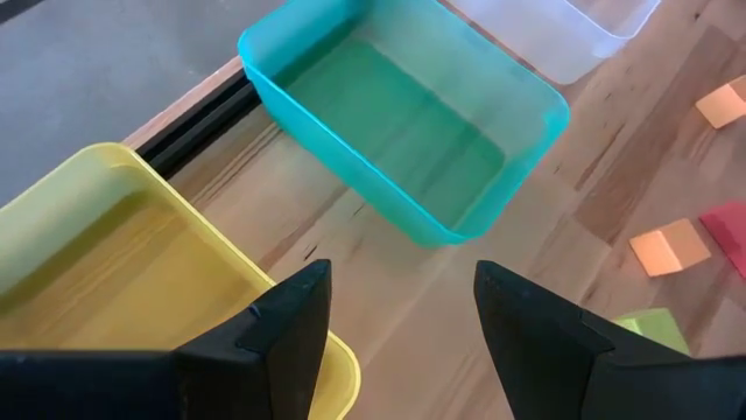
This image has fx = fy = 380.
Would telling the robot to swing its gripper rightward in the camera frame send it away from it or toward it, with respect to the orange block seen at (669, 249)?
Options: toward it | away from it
toward it
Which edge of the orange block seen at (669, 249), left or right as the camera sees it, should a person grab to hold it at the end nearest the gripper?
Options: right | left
left
